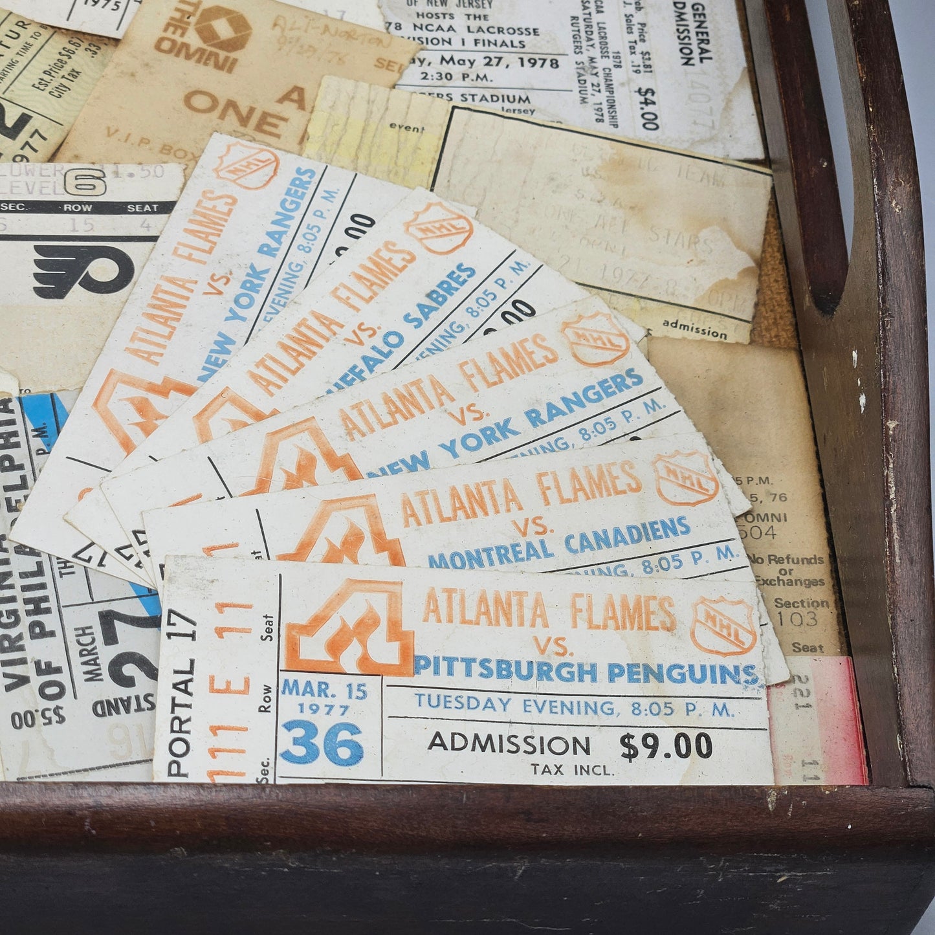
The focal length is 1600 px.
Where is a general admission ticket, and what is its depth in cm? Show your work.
Pixel: (457, 679)
Opposite edges: (163, 670), (761, 688)
Apparent size = sqrt((761 - 163)**2 + (688 - 670)**2) = 598 px
True size ~ 10.2 cm
Distance from the camera = focal length * true size / apparent size = 1600 * 10.2 / 598 = 27.3 cm
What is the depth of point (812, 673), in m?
0.286
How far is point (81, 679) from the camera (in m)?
0.276
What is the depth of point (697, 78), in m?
0.362
